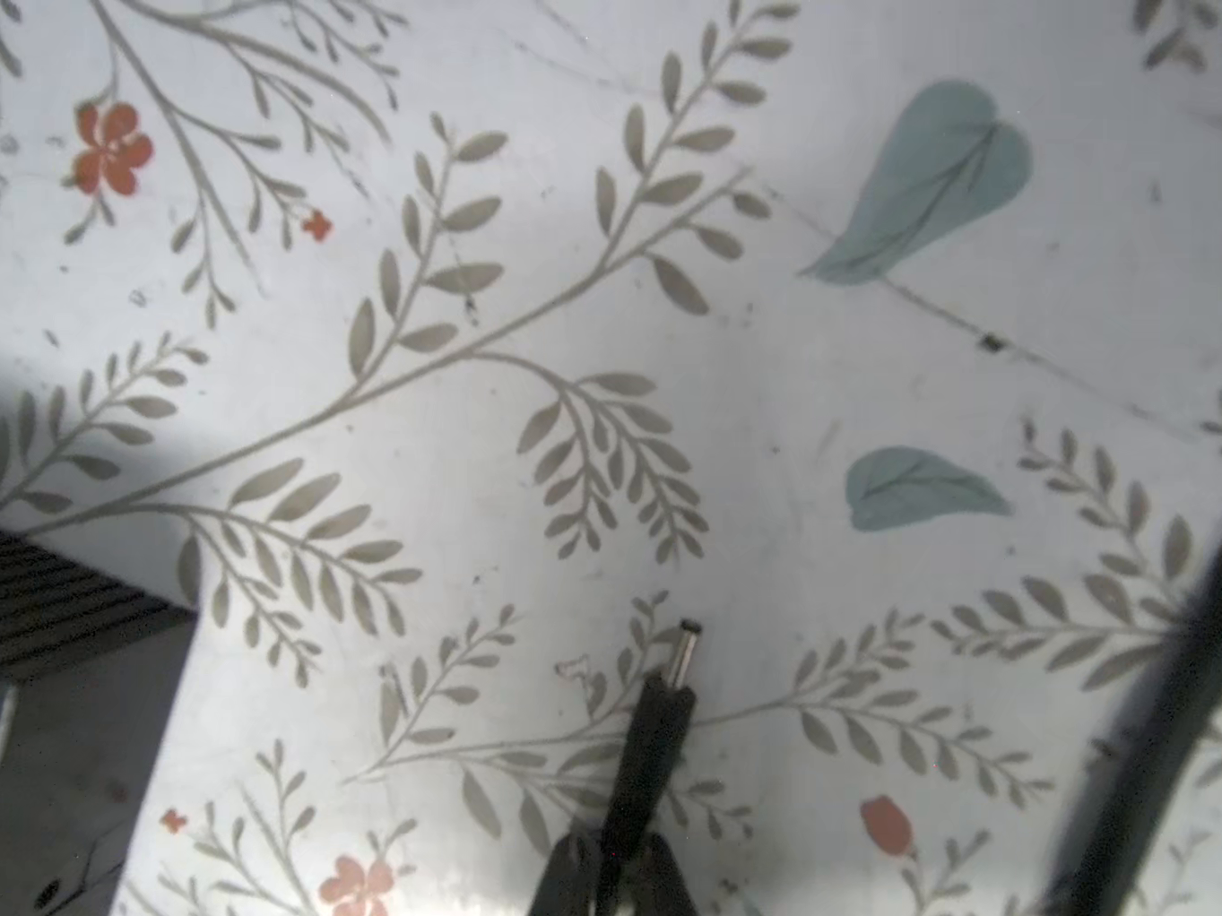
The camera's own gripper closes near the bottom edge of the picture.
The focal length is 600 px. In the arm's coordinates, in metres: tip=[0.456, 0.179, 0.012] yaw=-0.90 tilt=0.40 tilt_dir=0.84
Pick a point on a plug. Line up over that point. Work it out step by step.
Plug: at (645, 745)
Spot straight below the gripper: (606, 860)
Offset right in the picture ~ 0.006 m
Offset up in the picture ~ 0.019 m
Picture right, in the arm's axes = (cos(yaw), sin(yaw)) = (cos(-0.90), sin(-0.90)) = (0.622, -0.783)
Picture up, in the arm's axes = (-sin(yaw), cos(yaw)) = (0.783, 0.622)
Move = offset right * picture right + offset up * picture up = 0.006 * (0.622, -0.783) + 0.019 * (0.783, 0.622) = (0.019, 0.007) m
Target = tip + move = (0.456, 0.179) + (0.019, 0.007) = (0.475, 0.186) m
Distance to move = sqrt(0.019**2 + 0.007**2) = 0.02025 m
Lined up to begin with (within 0.02 m)? 0.02025 >= 0.02, so no
